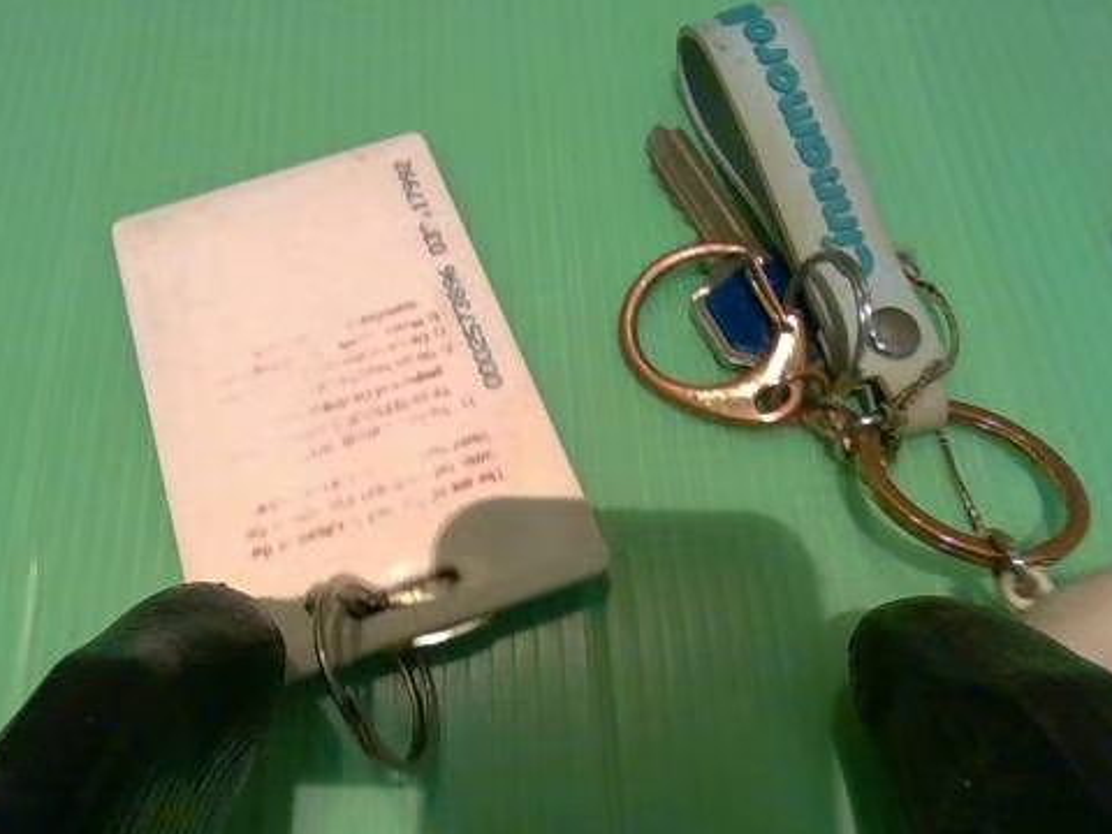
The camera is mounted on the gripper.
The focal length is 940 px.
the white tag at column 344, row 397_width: 4.5 centimeters.
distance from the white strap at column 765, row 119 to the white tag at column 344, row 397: 6.3 centimeters.
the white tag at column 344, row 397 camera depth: 11.3 centimeters.
